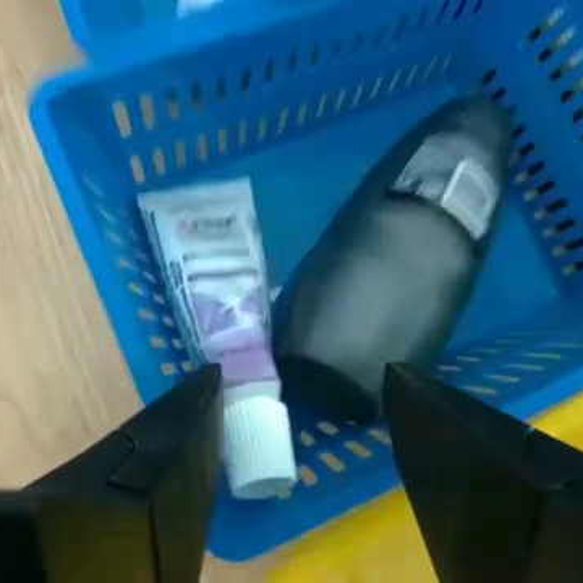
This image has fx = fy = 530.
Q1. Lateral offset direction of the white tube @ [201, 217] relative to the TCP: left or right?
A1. left

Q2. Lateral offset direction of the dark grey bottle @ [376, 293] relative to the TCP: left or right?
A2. right

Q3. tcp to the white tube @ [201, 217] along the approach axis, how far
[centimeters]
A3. 4.7 cm

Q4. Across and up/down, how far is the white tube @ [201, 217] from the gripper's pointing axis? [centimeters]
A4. left by 2.5 cm, up by 2.5 cm

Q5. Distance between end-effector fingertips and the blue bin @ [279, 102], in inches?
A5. 3.6 in

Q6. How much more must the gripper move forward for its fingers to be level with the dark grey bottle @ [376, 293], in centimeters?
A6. 2.6 cm

